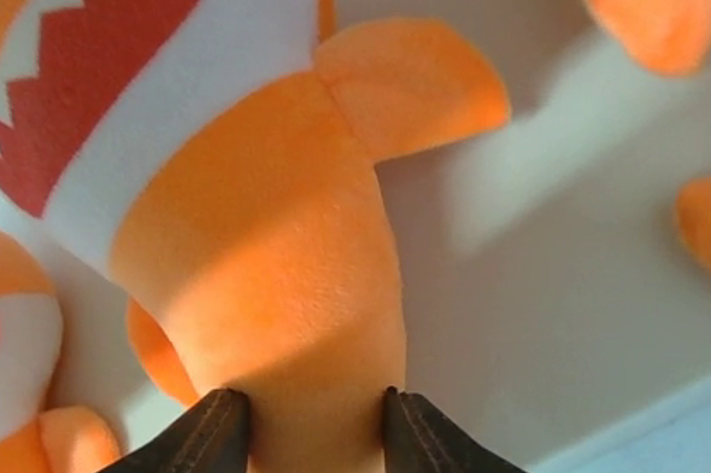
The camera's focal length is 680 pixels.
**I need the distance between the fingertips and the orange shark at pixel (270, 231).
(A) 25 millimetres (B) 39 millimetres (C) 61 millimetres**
(B)

